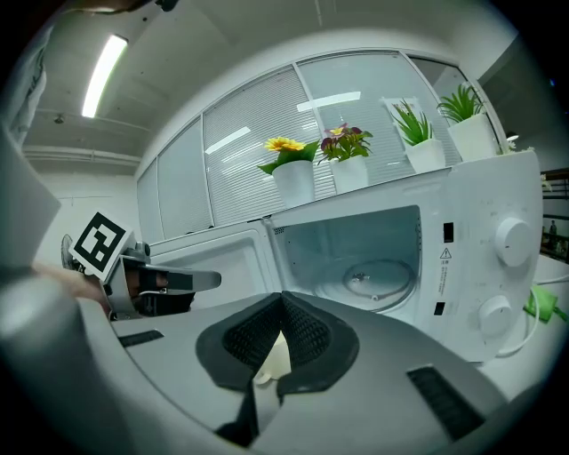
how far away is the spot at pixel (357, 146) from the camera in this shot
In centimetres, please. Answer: ~22.2 centimetres
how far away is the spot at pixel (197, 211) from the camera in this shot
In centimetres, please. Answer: ~124.7 centimetres
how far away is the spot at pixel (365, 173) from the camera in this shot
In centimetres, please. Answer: ~22.5 centimetres
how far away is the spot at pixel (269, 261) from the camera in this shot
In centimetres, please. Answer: ~31.4 centimetres
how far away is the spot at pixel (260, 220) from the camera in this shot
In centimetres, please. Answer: ~31.1 centimetres
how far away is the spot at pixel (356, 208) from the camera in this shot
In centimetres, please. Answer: ~16.8 centimetres
